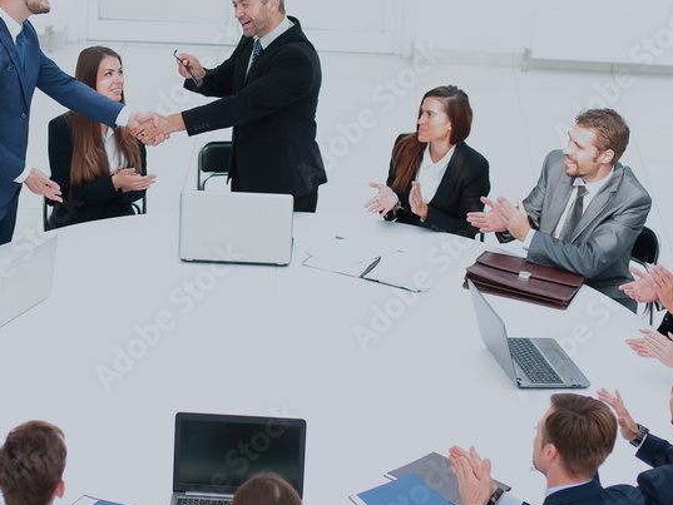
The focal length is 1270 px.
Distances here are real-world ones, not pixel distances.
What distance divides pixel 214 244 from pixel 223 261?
75mm

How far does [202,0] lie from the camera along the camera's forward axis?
979 centimetres

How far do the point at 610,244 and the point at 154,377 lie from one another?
74.1 inches

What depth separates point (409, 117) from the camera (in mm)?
8695

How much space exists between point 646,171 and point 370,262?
3594 mm

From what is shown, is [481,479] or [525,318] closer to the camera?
[481,479]

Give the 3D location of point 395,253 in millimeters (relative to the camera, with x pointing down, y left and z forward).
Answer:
(5, -230, 4982)

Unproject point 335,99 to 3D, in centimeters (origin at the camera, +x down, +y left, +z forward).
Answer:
(-108, 1, 895)

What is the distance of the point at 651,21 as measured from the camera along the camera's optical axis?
9580mm

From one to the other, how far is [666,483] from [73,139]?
3138mm

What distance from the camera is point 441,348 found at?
4.28 m

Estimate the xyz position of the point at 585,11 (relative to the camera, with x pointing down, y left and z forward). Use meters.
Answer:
(-1.80, -1.86, 9.58)

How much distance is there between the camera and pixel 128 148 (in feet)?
18.4

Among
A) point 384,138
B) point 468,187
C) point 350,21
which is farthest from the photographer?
point 350,21

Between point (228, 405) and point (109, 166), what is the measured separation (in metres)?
2.02

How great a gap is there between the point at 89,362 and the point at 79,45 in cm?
613

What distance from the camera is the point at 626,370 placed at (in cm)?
418

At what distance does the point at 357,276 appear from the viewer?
15.8 feet

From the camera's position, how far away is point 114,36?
9890mm

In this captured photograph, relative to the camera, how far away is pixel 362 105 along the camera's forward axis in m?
8.87

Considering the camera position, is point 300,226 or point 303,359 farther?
point 300,226

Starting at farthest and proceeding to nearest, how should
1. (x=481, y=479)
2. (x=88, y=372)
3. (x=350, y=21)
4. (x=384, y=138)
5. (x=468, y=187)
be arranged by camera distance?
(x=350, y=21) > (x=384, y=138) > (x=468, y=187) > (x=88, y=372) > (x=481, y=479)

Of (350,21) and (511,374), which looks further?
(350,21)
